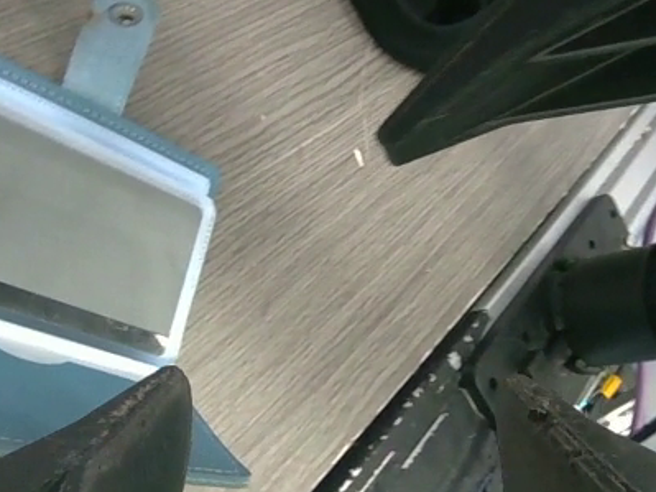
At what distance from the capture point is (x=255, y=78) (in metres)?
0.307

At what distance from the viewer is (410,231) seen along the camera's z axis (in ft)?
1.141

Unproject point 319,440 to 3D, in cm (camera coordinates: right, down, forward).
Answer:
(-0.3, 7.9, 28.5)

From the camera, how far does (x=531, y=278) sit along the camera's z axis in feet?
1.309

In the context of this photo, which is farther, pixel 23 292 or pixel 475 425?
pixel 475 425

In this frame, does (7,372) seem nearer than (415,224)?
Yes

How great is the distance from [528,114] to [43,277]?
0.146 meters

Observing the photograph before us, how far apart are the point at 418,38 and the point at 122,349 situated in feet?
0.714

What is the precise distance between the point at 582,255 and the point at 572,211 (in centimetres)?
3.5

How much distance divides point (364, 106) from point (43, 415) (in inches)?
8.66

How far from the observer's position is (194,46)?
0.290 meters

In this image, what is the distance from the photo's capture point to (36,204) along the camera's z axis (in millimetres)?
218

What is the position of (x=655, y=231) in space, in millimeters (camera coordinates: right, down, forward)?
(238, -11, 509)

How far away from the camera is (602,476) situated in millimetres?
86

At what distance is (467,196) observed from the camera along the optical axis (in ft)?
1.257

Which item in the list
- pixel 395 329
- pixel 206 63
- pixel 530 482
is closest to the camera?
pixel 530 482

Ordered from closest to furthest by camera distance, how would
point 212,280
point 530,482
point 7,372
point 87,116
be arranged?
point 530,482 < point 7,372 < point 87,116 < point 212,280

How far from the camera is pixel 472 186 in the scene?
0.388 meters

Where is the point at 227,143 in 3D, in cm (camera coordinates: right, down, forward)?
(-4.0, -4.0, 29.0)

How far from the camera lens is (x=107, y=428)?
0.351 feet

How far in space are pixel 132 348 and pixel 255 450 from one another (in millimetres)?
68

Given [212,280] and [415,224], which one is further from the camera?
[415,224]

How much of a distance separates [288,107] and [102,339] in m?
0.139
